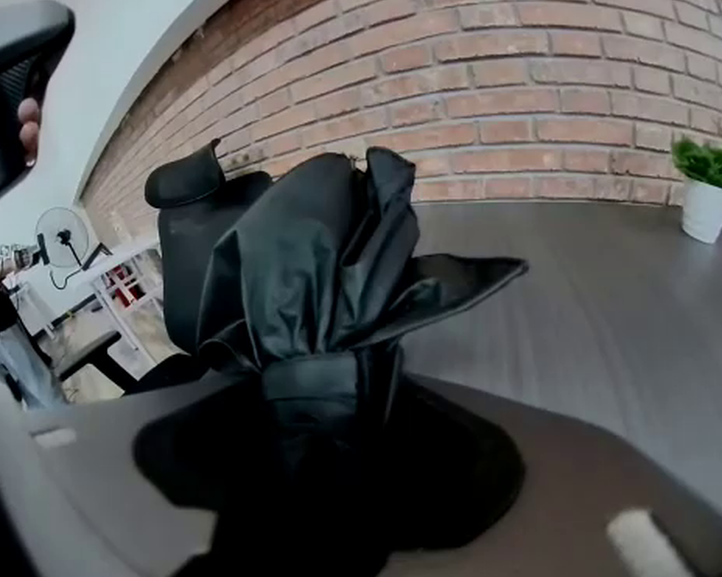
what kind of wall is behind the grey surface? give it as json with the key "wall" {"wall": "brick"}
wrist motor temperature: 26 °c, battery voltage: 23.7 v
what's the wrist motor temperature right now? 26 °c
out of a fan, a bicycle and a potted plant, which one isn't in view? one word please bicycle
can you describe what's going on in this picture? a bunched-up piece of shiny black material is right in front of the camera, next to a dark grey surface with a small potted plant on it. behind it there's a black chair with a headrest and a brick wall. off to the left you can see a fan, a white table and part of a person.
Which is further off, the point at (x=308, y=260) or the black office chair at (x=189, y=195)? The black office chair.
